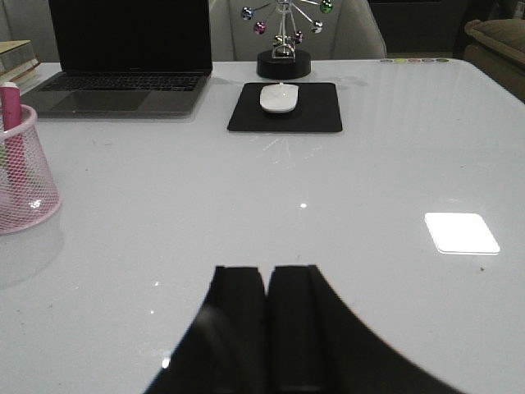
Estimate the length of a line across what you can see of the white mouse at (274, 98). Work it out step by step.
Physical size ≈ 5.7 cm
Edges: (260, 98), (297, 98)
Size in the image = 297 − 260 = 37 px
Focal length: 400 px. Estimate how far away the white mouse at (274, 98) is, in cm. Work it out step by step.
Depth = focal length × physical size ÷ size in the image = 400 × 5.7 ÷ 37 = 61.6 cm
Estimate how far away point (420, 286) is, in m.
0.323
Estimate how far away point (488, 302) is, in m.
0.308
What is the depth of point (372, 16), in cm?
90.9
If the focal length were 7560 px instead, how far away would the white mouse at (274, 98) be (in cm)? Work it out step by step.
Depth = focal length × physical size ÷ size in the image = 7560 × 5.7 ÷ 37 = 1164.6 cm
